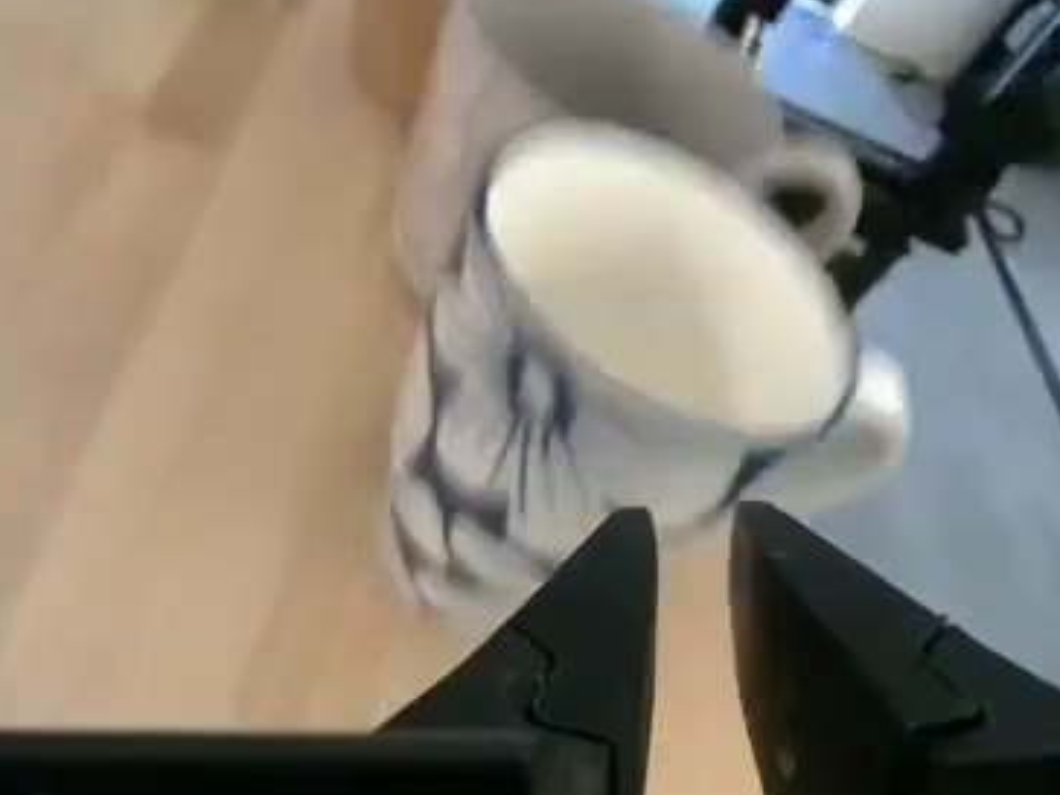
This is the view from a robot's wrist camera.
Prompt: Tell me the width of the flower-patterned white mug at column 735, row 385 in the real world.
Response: 101 millimeters.

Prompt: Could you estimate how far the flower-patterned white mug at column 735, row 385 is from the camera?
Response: 202 millimeters.

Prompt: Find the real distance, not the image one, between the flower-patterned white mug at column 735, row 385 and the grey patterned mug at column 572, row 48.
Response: 158 millimeters.

